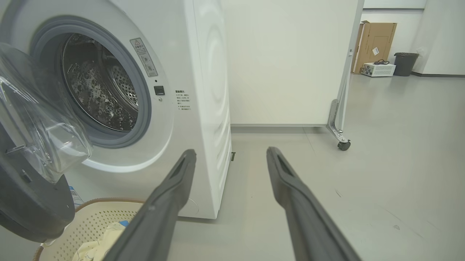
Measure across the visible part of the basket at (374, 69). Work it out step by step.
Real span ≈ 44.8 cm
Opposite edges: (362, 69), (394, 71)
Span in the image = sqrt((394 - 362)^2 + (71 - 69)^2) = 32 px
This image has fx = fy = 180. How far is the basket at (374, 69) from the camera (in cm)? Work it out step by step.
Depth = focal length * real span / span in the image = 180 * 44.8 / 32 = 252.0 cm
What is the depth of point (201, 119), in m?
0.434
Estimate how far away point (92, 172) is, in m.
0.571
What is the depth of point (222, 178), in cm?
70.6
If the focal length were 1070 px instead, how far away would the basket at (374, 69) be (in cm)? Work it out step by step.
Depth = focal length * real span / span in the image = 1070 * 44.8 / 32 = 1498.0 cm
